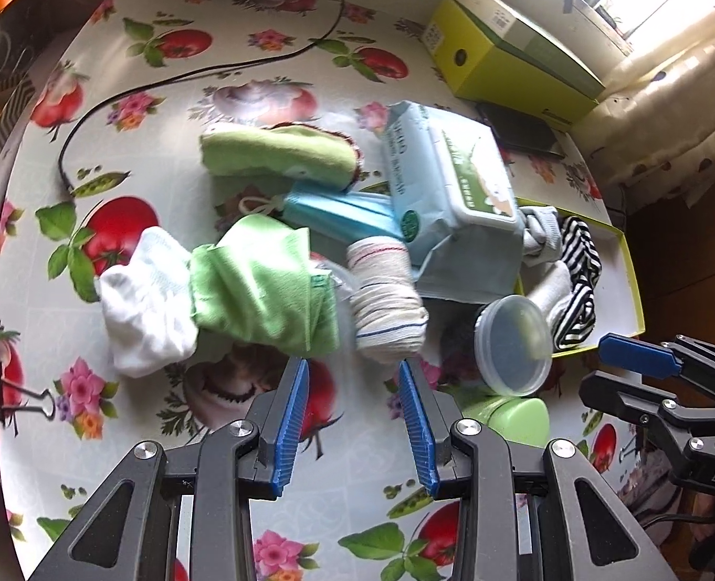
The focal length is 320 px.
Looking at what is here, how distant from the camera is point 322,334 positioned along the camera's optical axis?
0.19m

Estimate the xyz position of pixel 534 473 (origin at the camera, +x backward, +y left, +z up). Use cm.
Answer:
(-6.4, -4.6, -4.7)

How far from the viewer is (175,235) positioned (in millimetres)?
204

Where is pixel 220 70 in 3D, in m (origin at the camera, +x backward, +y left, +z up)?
(-0.254, 0.140, 0.226)

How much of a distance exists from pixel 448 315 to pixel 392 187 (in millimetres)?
114

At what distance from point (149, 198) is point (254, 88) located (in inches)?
5.96

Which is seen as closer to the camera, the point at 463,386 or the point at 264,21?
the point at 463,386

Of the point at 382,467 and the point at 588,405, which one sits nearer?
the point at 588,405

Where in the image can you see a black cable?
(184, 76)

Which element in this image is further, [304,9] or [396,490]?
[304,9]

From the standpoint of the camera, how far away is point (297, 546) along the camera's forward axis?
17.2cm

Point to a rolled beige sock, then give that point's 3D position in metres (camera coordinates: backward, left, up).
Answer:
(387, 300), at (-0.195, -0.018, -0.006)

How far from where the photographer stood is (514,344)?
0.20 metres

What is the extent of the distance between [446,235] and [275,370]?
0.14 metres

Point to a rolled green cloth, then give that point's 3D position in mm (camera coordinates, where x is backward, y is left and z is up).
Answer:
(274, 153), at (-193, 54, 89)

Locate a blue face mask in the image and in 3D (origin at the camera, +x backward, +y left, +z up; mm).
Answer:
(343, 213), at (-211, 10, 51)

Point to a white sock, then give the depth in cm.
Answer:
(148,300), 15.1 cm

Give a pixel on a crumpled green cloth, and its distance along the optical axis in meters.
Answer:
[264,289], 0.182 meters

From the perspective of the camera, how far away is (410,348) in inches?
7.52

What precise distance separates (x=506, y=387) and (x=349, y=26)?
1.547 feet

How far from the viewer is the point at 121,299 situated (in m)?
0.14

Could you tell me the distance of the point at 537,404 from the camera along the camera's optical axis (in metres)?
0.19

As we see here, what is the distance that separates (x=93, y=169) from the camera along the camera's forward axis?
7.46 inches
